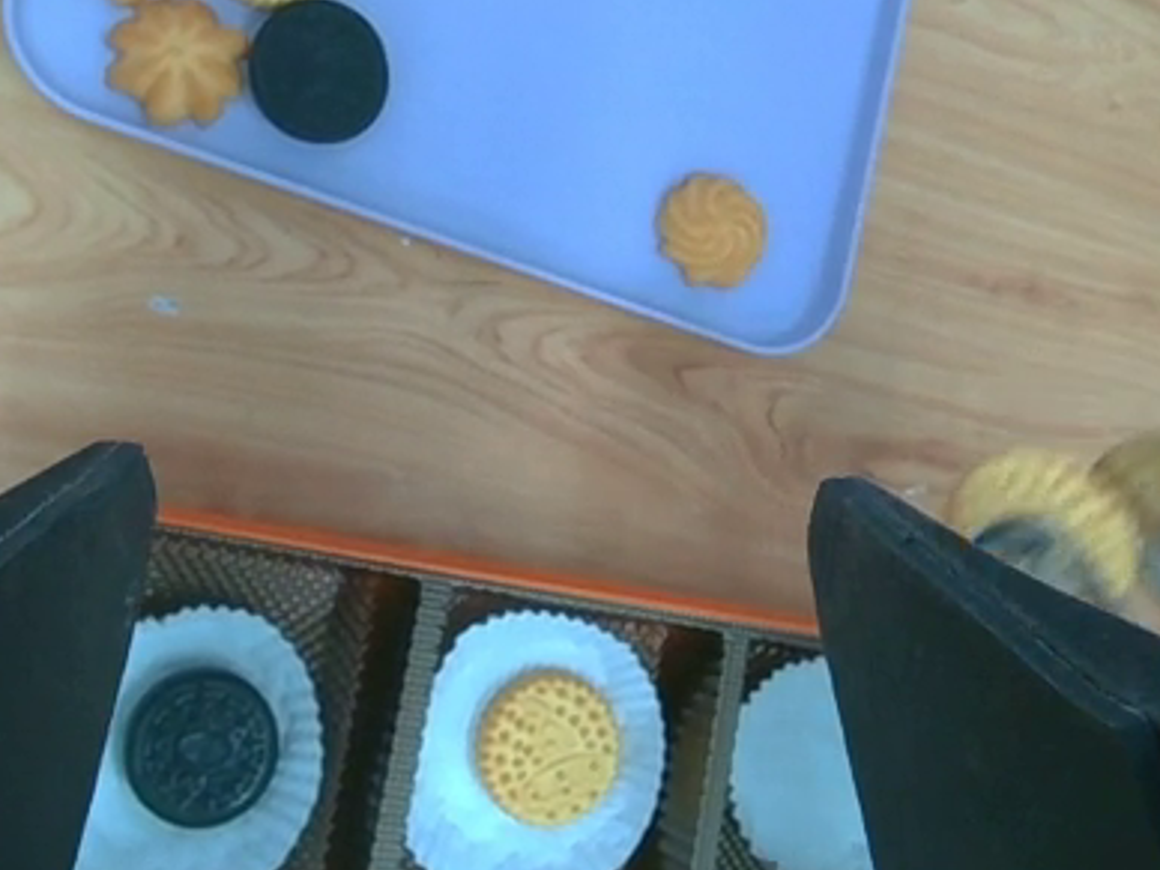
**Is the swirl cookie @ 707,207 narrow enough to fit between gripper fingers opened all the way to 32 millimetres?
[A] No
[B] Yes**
A

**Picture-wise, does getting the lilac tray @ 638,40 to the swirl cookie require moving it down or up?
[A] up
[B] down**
B

